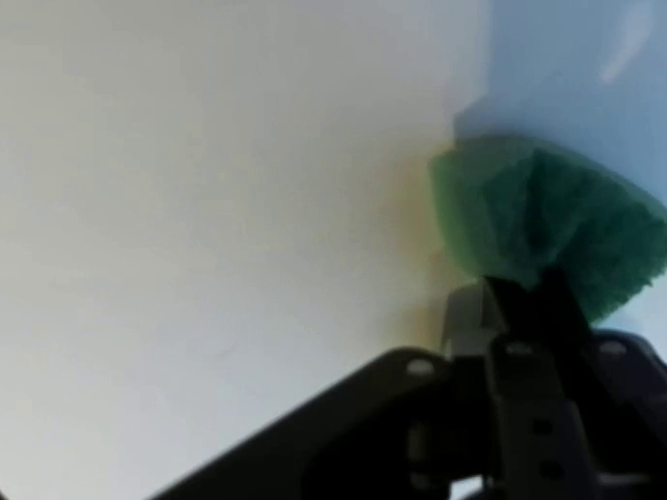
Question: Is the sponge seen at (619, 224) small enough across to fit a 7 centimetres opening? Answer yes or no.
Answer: yes

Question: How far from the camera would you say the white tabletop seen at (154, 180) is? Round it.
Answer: It's 16 centimetres away.

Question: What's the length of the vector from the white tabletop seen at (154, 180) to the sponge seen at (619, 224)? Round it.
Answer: That's roughly 11 centimetres.

